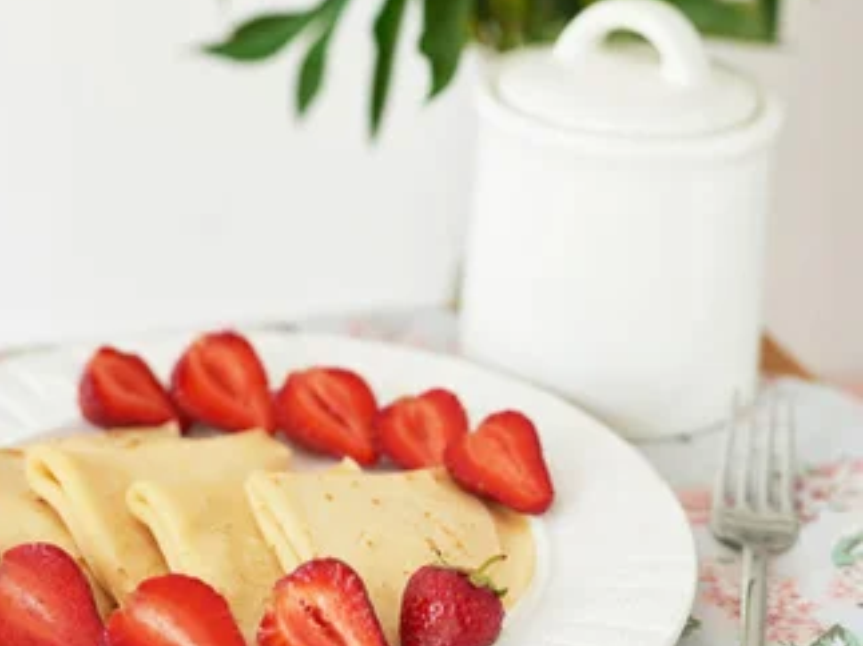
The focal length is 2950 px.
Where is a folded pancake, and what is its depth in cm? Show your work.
Position in the image: (375, 527)
Opposite edges: (252, 508), (514, 543)
Size in pixels = √((514 - 252)² + (543 - 508)²) = 264 px
True size ≈ 8.2 cm
Distance = focal length × true size / size in pixels = 2950 × 8.2 / 264 = 91.6 cm
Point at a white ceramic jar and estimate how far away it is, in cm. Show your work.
Position in the image: (623, 220)
Opposite edges: (613, 1), (629, 433)
Size in pixels = √((629 - 613)² + (433 - 1)²) = 432 px
True size ≈ 15.4 cm
Distance = focal length × true size / size in pixels = 2950 × 15.4 / 432 = 105.2 cm
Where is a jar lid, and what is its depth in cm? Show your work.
Position in the image: (629, 76)
Opposite edges: (500, 68), (754, 86)
Size in pixels = √((754 - 500)² + (86 - 68)²) = 255 px
True size ≈ 9.0 cm
Distance = focal length × true size / size in pixels = 2950 × 9.0 / 255 = 104.1 cm
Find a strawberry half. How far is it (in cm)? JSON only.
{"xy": [183, 644], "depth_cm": 84.1}
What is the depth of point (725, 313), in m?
1.054
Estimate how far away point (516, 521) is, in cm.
95.6
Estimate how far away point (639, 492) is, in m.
0.961
